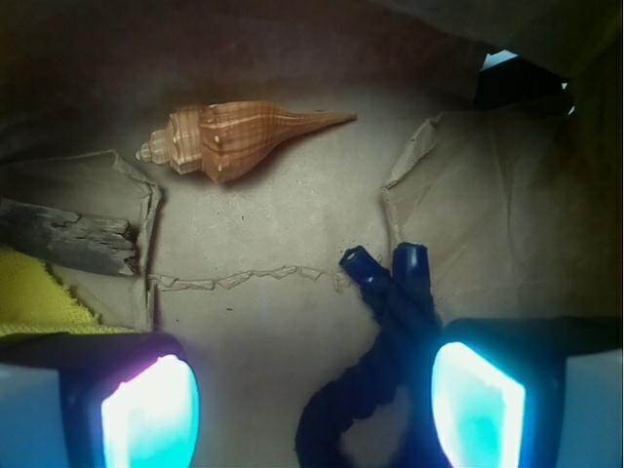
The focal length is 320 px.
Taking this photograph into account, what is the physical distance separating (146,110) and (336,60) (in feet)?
0.26

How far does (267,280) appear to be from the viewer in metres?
0.13

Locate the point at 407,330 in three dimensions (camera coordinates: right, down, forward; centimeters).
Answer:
(4.0, 3.3, 11.5)

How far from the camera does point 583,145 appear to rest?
4.02 inches

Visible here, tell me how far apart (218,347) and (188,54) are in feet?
0.38

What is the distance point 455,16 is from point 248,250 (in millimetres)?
104

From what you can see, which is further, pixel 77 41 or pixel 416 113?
pixel 416 113

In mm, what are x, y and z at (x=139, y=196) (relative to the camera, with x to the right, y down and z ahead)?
(-65, -18, 131)

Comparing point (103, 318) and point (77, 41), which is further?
point (103, 318)

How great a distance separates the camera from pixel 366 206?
5.32 inches

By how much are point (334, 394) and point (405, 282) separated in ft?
0.17

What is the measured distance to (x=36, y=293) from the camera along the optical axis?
0.403ft

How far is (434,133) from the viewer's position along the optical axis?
4.65 inches

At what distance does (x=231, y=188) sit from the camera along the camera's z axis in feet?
0.44

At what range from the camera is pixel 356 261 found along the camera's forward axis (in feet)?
0.40

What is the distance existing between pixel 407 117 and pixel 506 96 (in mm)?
40

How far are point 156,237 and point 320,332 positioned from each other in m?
0.08

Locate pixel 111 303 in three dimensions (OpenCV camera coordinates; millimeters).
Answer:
(-76, 27, 129)

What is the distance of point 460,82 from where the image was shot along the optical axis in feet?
0.42

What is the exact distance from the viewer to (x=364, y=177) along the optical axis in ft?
0.45

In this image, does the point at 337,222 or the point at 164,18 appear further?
the point at 337,222
